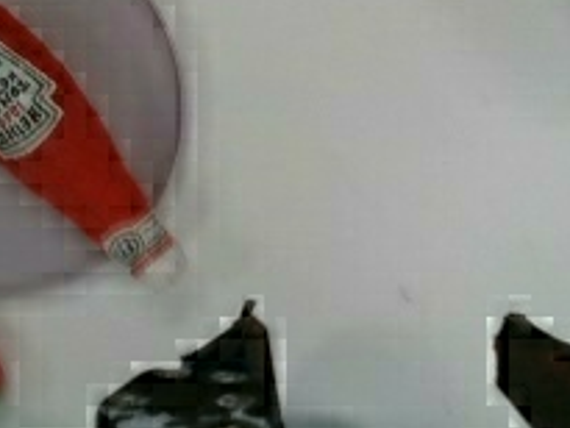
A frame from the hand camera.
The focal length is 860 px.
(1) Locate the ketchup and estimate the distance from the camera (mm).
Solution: (x=29, y=134), 484 mm
